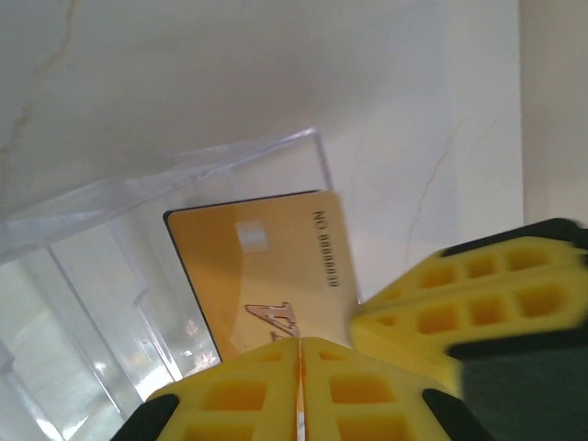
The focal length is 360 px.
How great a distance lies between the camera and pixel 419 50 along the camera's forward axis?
0.914ft

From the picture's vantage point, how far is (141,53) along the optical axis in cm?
14.0

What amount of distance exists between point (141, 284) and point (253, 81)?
0.11m

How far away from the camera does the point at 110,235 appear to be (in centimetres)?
13.8

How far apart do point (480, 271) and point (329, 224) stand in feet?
0.16

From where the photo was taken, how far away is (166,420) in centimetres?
5.6

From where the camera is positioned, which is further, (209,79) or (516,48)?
(516,48)

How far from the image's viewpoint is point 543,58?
1.501ft

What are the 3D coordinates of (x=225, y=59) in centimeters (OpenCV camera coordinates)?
(-3.2, -7.4, 16.5)

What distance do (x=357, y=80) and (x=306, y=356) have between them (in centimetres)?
19.7

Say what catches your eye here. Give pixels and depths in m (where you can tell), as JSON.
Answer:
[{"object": "tan credit card", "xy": [267, 277], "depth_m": 0.114}, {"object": "clear plastic box", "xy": [139, 277]}]

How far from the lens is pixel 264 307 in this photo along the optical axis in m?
0.12

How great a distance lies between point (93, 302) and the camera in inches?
5.32

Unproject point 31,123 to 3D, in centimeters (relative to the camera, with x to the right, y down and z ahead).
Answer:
(-8.7, -3.2, 11.8)

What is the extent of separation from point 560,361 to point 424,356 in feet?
0.09

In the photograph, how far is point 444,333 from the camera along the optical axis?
0.09 m

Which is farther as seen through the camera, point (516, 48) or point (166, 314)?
point (516, 48)
